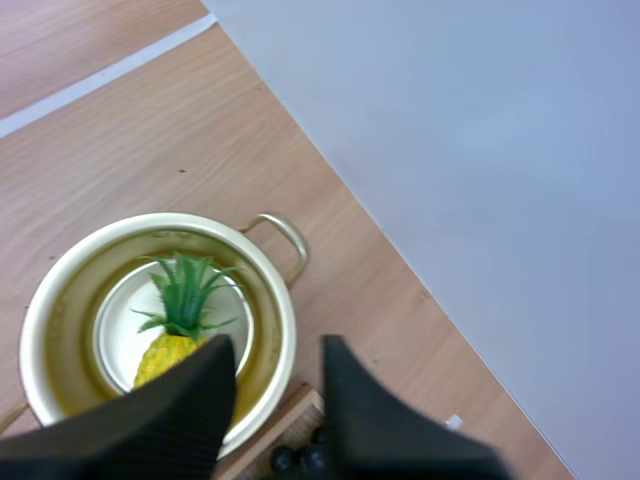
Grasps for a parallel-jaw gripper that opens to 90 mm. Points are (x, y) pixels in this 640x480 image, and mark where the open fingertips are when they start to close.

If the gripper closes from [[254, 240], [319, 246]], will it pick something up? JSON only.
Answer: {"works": true}

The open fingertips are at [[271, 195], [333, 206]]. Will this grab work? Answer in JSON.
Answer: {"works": false, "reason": "misses"}

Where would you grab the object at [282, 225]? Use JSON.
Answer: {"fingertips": [[269, 243], [290, 216]]}

